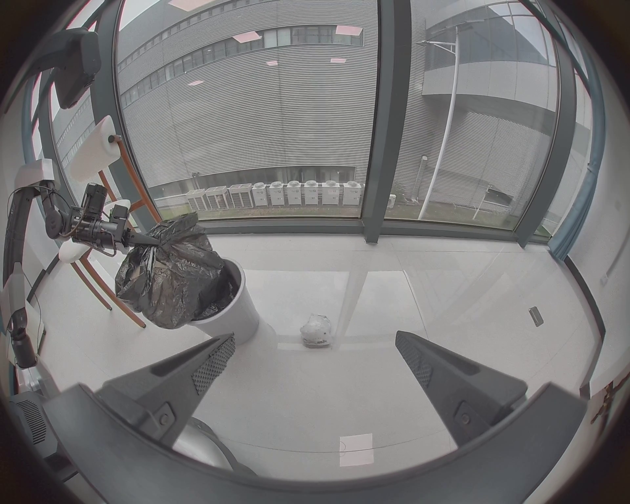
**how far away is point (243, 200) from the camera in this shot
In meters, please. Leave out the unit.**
0.878

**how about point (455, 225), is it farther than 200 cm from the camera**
no

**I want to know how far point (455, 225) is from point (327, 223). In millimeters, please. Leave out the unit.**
834

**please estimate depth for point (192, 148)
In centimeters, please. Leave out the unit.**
67.0

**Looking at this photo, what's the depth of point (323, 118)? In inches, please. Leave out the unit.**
24.1

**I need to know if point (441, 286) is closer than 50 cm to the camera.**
no

